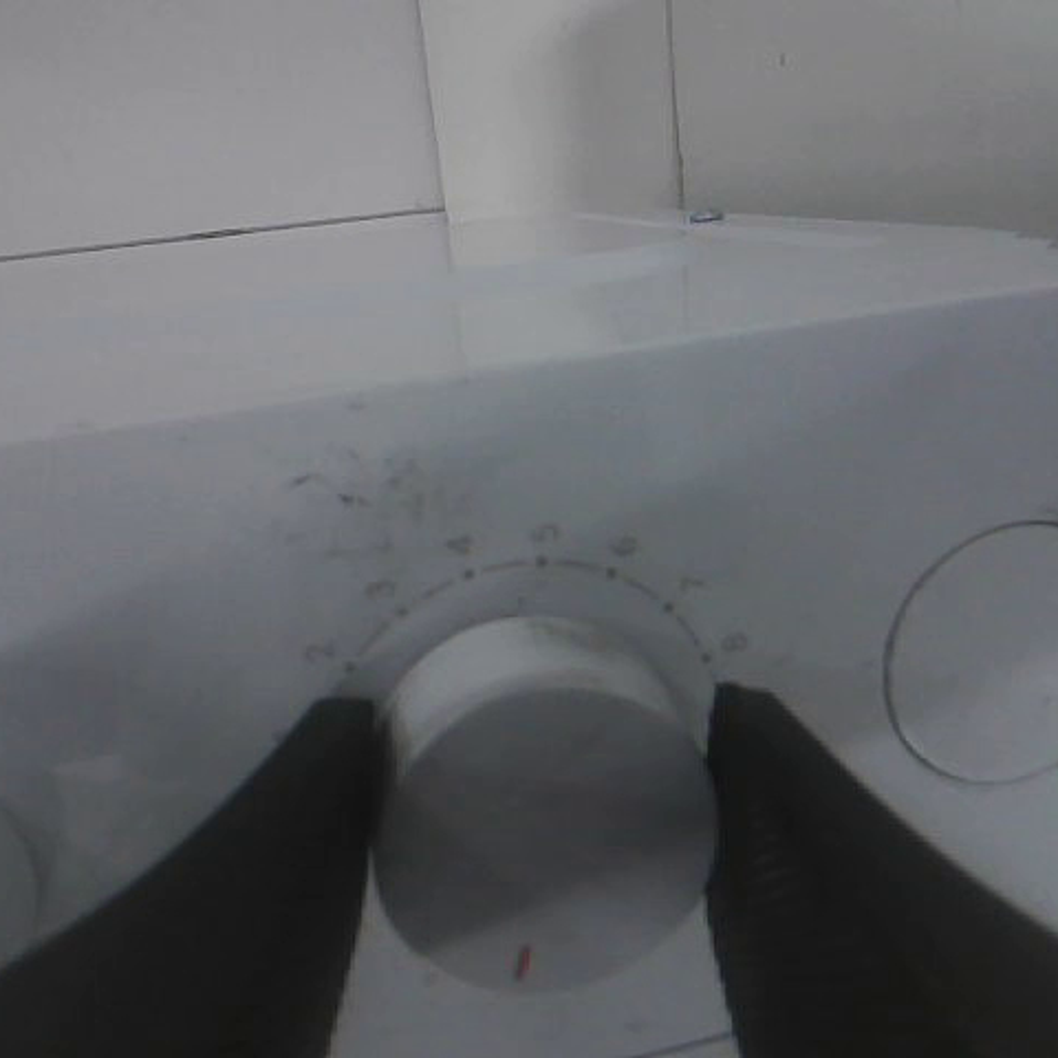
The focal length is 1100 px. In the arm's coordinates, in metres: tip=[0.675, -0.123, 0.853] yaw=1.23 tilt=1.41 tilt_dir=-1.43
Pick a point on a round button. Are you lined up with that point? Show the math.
Round button: at (1010, 649)
Spot straight below the gripper: (537, 774)
Gap right in the picture: about -0.009 m (measured in the arm's xy plane; from this camera angle, the point appears right of the landing spot)
Gap up in the picture: about -0.005 m (measured in the arm's xy plane; from this camera angle, the point appears above the landing spot)
Picture right, in the arm's axes = (cos(yaw), sin(yaw)) = (cos(1.23), sin(1.23)) = (0.334, 0.942)
Picture up, in the arm's axes = (-sin(yaw), cos(yaw)) = (-0.942, 0.334)
Move = gap right * picture right + gap up * picture up = -0.009 * (0.334, 0.942) + (-0.005) * (-0.942, 0.334) = (0.002, -0.010) m
New position = tip + move = (0.675, -0.123) + (0.002, -0.010) = (0.677, -0.133) m
Distance to move = sqrt(0.002^2 + (-0.010)^2) = 0.010 m
Lined up (within 0.02 m)? 0.010 < 0.02, so yes
